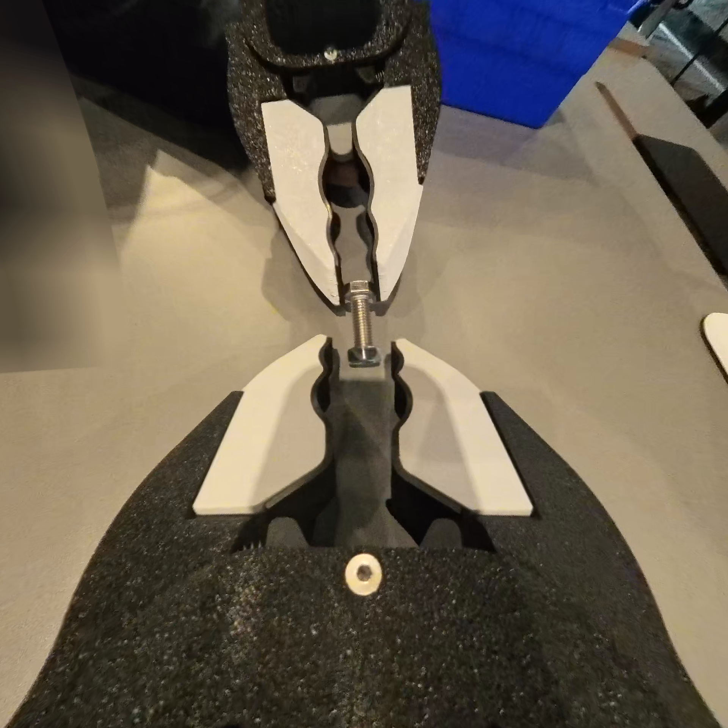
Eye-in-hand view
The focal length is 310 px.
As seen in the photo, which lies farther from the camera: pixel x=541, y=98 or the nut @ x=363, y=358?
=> pixel x=541, y=98
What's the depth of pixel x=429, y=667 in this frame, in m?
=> around 0.039 metres
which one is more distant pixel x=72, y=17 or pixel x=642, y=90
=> pixel x=642, y=90
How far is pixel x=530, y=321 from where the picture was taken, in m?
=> around 0.212 metres
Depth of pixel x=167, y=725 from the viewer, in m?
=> around 0.035 metres
